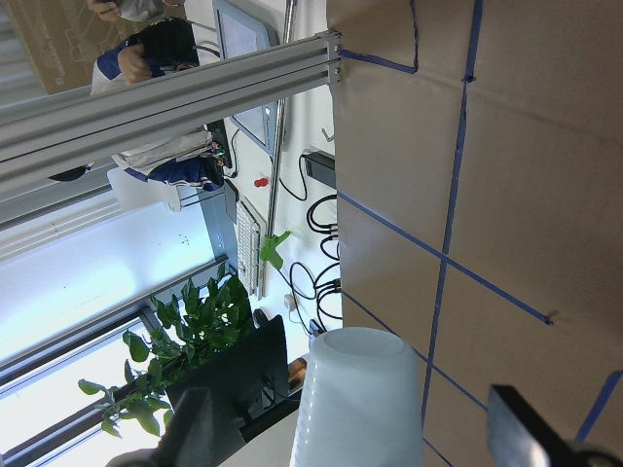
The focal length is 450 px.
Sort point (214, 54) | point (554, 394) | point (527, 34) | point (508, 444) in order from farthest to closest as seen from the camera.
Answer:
point (214, 54) > point (554, 394) > point (527, 34) > point (508, 444)

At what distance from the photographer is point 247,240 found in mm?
1420

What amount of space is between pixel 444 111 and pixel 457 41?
8.0 centimetres

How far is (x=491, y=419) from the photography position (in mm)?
142

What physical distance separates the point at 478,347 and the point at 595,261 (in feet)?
0.828

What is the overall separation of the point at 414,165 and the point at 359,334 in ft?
1.431

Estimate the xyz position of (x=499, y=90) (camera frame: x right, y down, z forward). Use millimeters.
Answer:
(191, -147, 465)

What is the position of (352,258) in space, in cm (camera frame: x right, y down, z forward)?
(7.4, 4.7, 85.0)

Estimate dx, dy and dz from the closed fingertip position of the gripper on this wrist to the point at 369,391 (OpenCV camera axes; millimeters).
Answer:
(11, 8, 27)

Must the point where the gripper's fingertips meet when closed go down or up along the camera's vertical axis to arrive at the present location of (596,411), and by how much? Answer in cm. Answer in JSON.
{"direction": "down", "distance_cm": 15.4}

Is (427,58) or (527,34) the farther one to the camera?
(427,58)

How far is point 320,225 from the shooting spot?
3.074 feet

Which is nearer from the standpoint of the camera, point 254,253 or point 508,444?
point 508,444

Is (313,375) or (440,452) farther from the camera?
(440,452)

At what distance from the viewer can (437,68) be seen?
51.5cm

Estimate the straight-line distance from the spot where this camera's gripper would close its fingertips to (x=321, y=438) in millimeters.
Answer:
33

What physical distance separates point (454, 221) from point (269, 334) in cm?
67.1

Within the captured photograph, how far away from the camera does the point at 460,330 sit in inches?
26.70

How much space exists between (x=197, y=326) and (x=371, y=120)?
267.4 cm

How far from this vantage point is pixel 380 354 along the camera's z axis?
0.209 metres

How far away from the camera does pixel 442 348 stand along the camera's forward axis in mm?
738

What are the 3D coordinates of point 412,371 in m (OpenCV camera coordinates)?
(0.047, 0.066, 0.216)

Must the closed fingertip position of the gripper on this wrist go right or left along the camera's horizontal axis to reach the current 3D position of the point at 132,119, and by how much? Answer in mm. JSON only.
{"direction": "left", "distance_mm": 210}

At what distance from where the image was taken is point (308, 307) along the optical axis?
4.278 feet

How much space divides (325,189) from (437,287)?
14.26 inches

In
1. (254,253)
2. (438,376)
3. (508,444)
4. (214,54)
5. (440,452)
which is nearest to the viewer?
(508,444)

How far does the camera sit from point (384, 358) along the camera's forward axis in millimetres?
206
